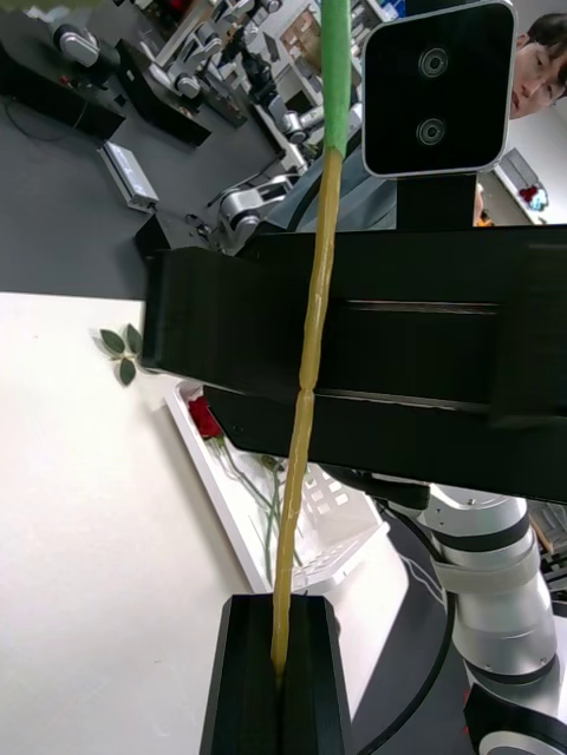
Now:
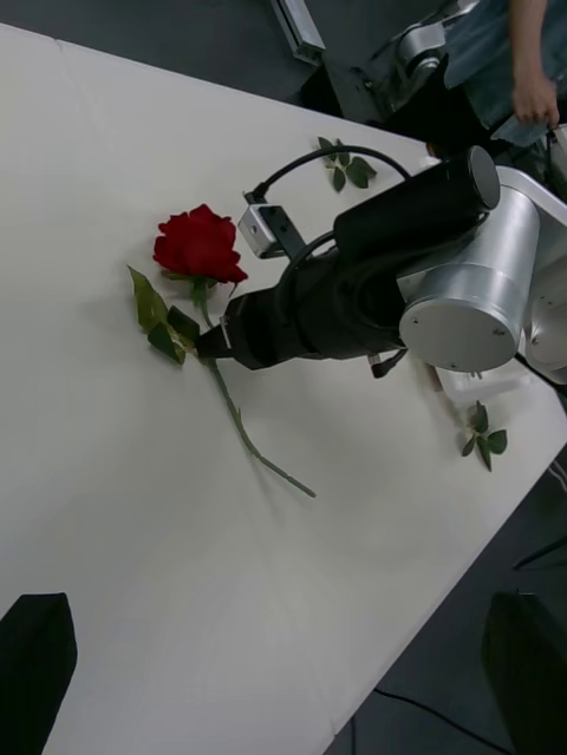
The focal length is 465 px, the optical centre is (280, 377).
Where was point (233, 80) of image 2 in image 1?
[60, 229]
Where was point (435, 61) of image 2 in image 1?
[255, 219]
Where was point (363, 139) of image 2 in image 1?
hidden
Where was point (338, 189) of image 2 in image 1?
[126, 382]
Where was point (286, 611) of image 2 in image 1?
out of view
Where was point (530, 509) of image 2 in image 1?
[403, 625]
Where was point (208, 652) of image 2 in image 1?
out of view
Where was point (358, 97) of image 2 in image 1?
[191, 243]
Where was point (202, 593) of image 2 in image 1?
out of view
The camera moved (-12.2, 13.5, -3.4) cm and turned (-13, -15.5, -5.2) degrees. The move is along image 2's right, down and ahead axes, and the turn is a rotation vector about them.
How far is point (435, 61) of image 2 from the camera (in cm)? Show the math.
Same point in image 1: (255, 219)
Lens distortion: too large to triangulate
Depth ~ 182.3 cm
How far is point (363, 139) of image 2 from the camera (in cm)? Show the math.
Same point in image 1: hidden, so can't triangulate
Depth ~ 83.8 cm
